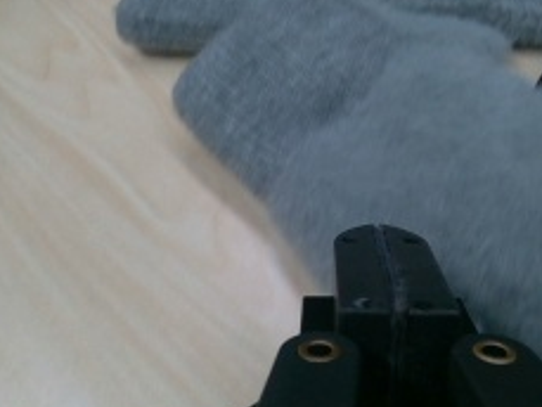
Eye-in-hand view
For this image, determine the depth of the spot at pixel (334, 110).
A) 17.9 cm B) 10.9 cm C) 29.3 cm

A)

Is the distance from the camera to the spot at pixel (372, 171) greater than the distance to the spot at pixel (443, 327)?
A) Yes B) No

A)

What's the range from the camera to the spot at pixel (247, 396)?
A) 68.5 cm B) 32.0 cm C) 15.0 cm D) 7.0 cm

C)

